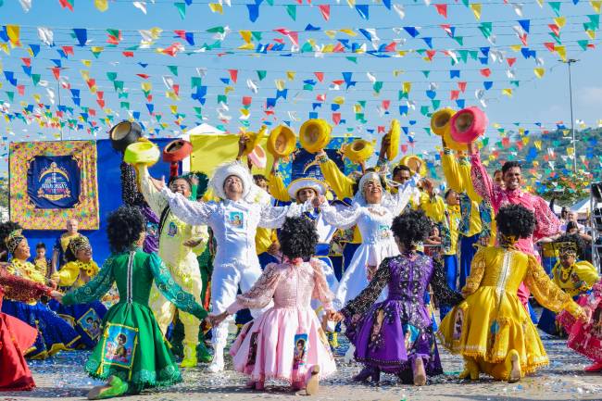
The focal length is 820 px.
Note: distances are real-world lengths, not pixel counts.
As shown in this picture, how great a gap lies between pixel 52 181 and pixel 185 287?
26.1ft

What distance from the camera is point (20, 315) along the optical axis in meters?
8.66

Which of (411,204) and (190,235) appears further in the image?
(411,204)

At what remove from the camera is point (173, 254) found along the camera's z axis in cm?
788

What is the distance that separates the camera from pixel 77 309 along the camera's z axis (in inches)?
370

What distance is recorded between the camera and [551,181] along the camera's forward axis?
33406 millimetres

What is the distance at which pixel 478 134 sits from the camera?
7832 mm

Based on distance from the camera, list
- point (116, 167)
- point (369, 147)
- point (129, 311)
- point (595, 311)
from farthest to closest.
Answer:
point (116, 167), point (369, 147), point (595, 311), point (129, 311)

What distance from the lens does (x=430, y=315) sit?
732 cm

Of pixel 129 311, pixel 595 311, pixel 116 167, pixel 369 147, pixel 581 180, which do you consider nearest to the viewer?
pixel 129 311

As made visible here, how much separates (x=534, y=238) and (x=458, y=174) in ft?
3.23

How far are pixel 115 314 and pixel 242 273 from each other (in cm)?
166

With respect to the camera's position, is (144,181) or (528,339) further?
(144,181)

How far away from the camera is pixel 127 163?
839 centimetres

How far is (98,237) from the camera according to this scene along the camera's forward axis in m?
14.5

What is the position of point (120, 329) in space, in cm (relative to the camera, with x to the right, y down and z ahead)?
(-132, 95, 603)

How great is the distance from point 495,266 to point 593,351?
1.27 meters

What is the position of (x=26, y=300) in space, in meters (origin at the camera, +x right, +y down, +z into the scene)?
(-2.85, 1.04, 8.52)

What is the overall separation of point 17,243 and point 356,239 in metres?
3.68

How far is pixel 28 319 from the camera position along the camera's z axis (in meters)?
8.71

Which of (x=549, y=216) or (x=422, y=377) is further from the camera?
(x=549, y=216)

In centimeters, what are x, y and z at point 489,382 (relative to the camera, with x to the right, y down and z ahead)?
(151, 145, 656)

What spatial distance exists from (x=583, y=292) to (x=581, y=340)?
9.15 ft
